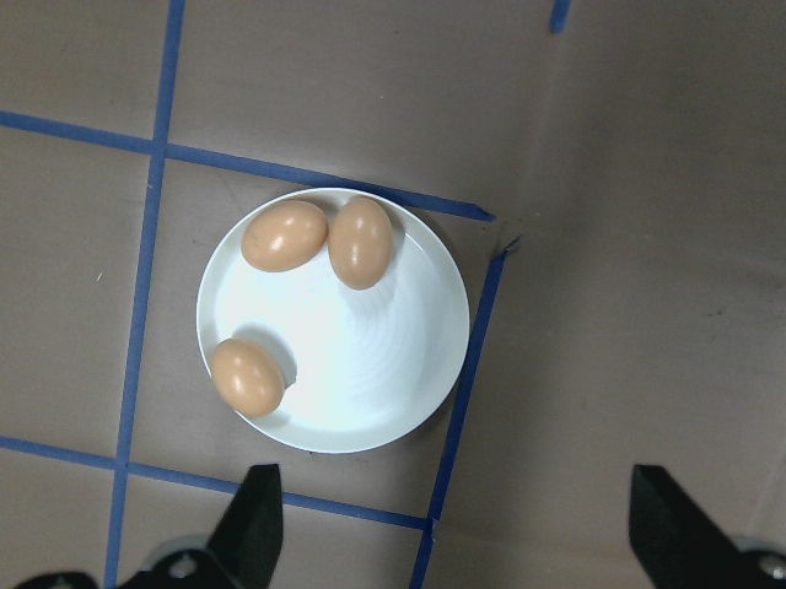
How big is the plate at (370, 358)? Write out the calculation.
Actual span ≈ 18.6 cm
Opposite edges: (197, 320), (468, 320)
Span in the image = 468 - 197 = 271 px
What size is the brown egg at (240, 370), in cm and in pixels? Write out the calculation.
Actual span ≈ 5.7 cm
Opposite edges: (217, 347), (277, 407)
Span in the image = √((277 - 217)² + (407 - 347)²) = 85 px
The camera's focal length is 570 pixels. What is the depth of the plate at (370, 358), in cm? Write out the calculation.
Distance = focal length · actual span / span in the image = 570 · 18.6 / 271 = 39.1 cm
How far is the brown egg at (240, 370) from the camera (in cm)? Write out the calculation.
Distance = focal length · actual span / span in the image = 570 · 5.7 / 85 = 38.2 cm
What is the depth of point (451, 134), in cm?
37.3
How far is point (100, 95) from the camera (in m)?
0.38
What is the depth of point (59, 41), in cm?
36.8
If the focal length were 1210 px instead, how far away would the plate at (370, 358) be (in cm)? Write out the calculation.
Distance = focal length · actual span / span in the image = 1210 · 18.6 / 271 = 83.0 cm
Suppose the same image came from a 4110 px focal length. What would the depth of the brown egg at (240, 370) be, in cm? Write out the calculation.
Distance = focal length · actual span / span in the image = 4110 · 5.7 / 85 = 275.6 cm
